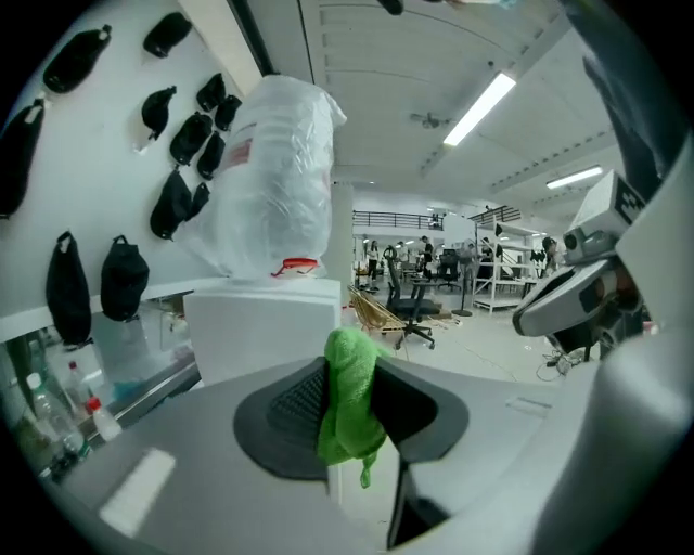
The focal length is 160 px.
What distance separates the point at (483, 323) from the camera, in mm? 2120 mm from the camera.
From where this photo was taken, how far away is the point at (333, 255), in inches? 69.8 in.
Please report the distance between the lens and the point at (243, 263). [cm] 25.5 cm, roughly.
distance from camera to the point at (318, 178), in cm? 28.2 cm from the camera.
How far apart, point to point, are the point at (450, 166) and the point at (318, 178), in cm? Approximately 345.3 cm.
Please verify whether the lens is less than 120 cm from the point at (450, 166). nope
